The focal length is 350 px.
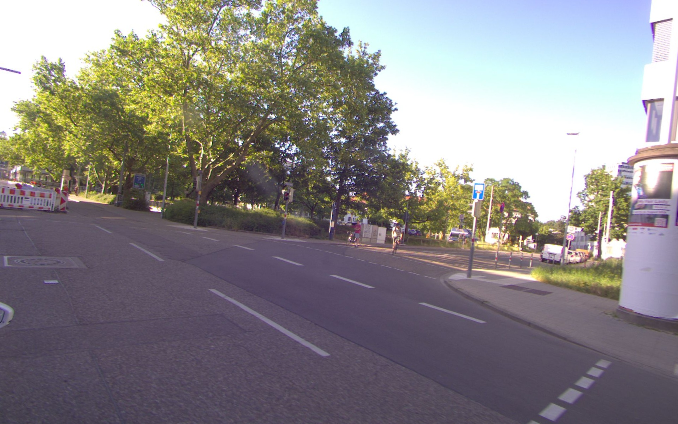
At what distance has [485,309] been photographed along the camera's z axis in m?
8.44

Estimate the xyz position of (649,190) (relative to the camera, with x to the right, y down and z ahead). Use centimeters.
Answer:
(738, -70, 831)

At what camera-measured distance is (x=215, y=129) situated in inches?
864

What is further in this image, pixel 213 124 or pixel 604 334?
pixel 213 124

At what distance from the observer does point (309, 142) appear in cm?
2497

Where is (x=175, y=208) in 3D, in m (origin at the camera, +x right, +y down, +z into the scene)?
(-11.90, -0.87, 25.13)

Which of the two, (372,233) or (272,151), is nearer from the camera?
(372,233)

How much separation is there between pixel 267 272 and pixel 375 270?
4.82 meters

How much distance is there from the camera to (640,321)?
8139 mm

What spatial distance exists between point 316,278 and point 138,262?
4.11m

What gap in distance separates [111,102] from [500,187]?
71.1 m

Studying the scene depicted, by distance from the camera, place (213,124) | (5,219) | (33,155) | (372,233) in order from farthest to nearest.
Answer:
(33,155) > (372,233) > (213,124) > (5,219)

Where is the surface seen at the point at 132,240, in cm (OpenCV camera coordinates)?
(-679, 61, 1140)

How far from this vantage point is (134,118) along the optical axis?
33.1 m

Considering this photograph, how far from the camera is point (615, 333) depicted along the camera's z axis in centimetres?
729

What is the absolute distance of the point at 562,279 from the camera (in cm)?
1363

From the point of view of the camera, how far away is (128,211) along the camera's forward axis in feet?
103

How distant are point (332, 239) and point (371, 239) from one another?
178 inches

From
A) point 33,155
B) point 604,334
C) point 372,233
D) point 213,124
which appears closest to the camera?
point 604,334

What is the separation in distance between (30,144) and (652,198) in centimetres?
7429

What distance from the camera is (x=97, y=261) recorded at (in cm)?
722

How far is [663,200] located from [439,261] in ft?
40.6

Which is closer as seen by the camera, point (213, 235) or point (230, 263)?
point (230, 263)
